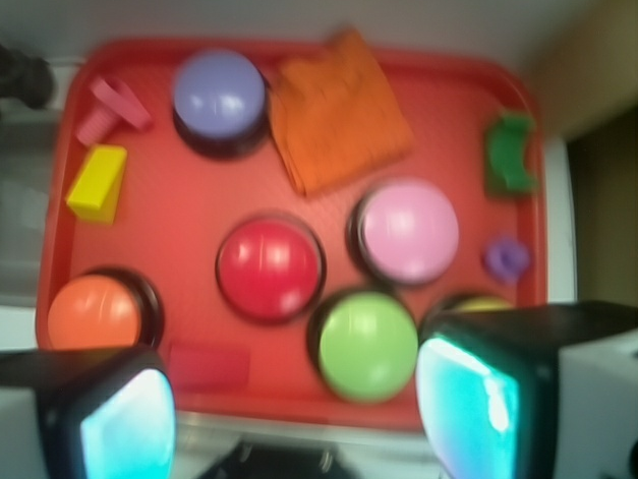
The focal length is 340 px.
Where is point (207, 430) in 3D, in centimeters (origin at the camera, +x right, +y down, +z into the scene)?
(-8.7, 15.0, 25.0)

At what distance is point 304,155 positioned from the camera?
262mm

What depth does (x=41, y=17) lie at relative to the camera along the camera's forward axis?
0.786 ft

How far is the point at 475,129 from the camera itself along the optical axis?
0.304m

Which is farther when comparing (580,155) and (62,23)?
(580,155)

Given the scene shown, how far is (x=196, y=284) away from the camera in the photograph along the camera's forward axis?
265mm

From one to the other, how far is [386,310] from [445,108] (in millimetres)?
192

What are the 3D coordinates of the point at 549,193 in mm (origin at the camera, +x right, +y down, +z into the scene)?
(211, -42, 304)

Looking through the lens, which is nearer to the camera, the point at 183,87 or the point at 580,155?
the point at 183,87

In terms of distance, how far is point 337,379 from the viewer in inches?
9.28

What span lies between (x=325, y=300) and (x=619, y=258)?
249 mm

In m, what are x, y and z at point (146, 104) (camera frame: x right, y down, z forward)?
(-0.150, -0.118, 0.279)

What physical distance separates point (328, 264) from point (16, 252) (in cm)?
27.7

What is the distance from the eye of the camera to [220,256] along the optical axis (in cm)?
24.7

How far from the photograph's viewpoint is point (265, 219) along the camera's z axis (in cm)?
25.0

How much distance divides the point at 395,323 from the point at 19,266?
322mm

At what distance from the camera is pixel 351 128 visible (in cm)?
26.6

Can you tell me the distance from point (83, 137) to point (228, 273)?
0.566 feet

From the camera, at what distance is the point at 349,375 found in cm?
23.5

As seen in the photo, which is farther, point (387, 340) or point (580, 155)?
point (580, 155)

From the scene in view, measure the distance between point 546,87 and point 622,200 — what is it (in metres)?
0.115
